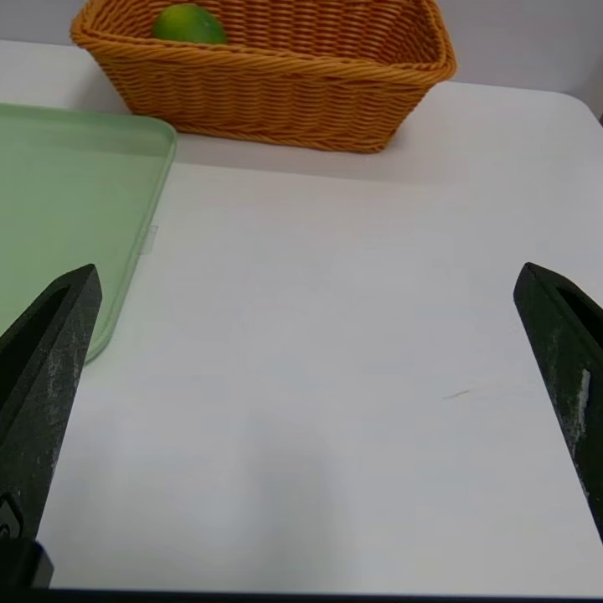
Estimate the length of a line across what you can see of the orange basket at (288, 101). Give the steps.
True size: about 26.5 cm
Edges: (106, 76), (450, 76)
Size in the image = 450 - 106 = 344 px
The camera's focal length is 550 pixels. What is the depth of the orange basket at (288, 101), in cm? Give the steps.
Depth = focal length * true size / size in the image = 550 * 26.5 / 344 = 42.4 cm
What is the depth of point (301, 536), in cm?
24.7
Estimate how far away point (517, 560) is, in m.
0.245
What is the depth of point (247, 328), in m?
0.329
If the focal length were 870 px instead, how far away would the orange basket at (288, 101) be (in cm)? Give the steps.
Depth = focal length * true size / size in the image = 870 * 26.5 / 344 = 67.0 cm
